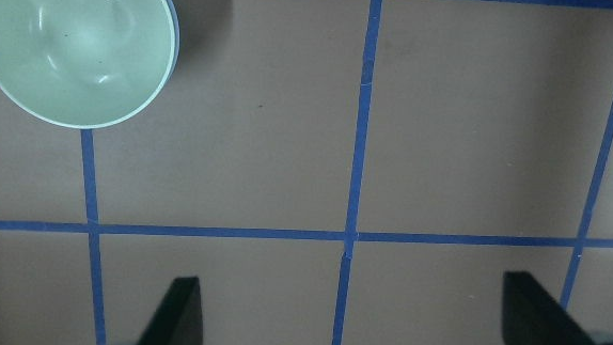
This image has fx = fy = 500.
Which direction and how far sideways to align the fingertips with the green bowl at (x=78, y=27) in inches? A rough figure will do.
Relative to the jaws, the side-to-side position of the green bowl is 8 inches left.

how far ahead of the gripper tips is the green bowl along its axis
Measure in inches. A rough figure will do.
To be level with the green bowl, the gripper must still advance 10 inches.

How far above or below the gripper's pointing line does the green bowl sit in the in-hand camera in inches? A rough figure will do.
In the wrist view, the vertical jog that puts the tool tip in line with the green bowl is 4 inches up.

